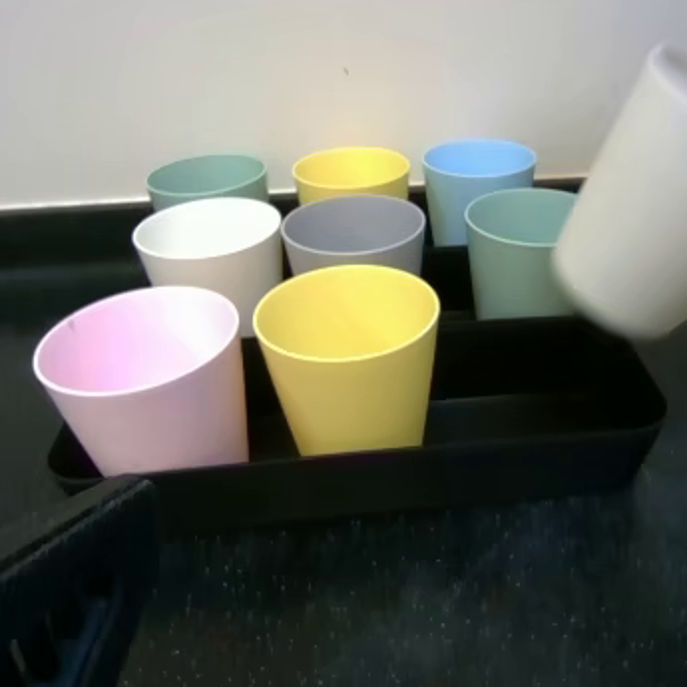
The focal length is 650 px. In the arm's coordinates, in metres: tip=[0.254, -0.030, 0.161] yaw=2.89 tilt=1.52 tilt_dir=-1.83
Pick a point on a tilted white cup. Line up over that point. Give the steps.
Tilted white cup: pixel (686, 198)
Spot straight below the gripper: below the picture
Gap right in the picture ≈ 0.071 m
Gap up in the picture ≈ 0.133 m
Picture right, in the arm's axes = (cos(yaw), sin(yaw)) = (cos(2.89), sin(2.89)) = (-0.969, 0.249)
Picture up, in the arm's axes = (-sin(yaw), cos(yaw)) = (-0.249, -0.969)
Move = gap right * picture right + gap up * picture up = 0.071 * (-0.969, 0.249) + 0.133 * (-0.249, -0.969) = (-0.102, -0.111) m
New position = tip + move = (0.254, -0.030) + (-0.102, -0.111) = (0.152, -0.141) m
Distance to move = sqrt((-0.102)^2 + (-0.111)^2) = 0.151 m
Lined up already (within 0.02 m)? 0.151 >= 0.02, so no
